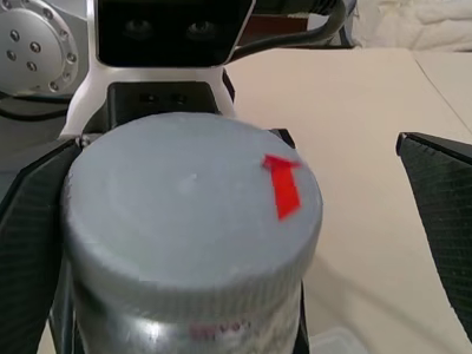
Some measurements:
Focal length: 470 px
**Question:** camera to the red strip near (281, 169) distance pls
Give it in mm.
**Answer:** The camera sees the red strip near (281, 169) at a depth of 84 mm.

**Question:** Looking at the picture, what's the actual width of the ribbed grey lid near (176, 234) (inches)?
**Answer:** The ribbed grey lid near (176, 234) is approximately 1.7 in in width.

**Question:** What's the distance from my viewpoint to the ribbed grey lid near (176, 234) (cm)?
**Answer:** The estimated depth of the ribbed grey lid near (176, 234) from the camera is 7.2 cm.

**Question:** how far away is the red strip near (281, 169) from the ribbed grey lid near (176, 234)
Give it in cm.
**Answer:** The ribbed grey lid near (176, 234) and the red strip near (281, 169) sit about 2.3 cm from each other.

